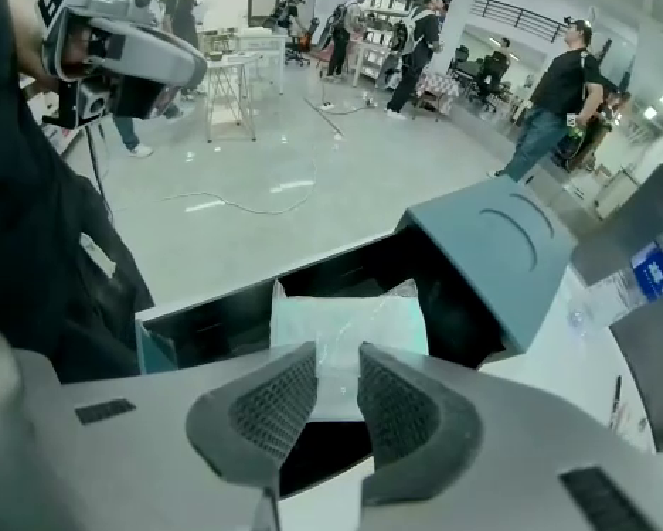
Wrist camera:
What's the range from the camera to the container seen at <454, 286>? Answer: Relative to the camera, the container seen at <454, 286> sits at a depth of 16 centimetres.
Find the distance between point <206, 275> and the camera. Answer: Seen from the camera, point <206, 275> lies at a depth of 96 centimetres.
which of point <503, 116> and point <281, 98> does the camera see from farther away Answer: Of point <503, 116> and point <281, 98>, the more remote from the camera is point <503, 116>.
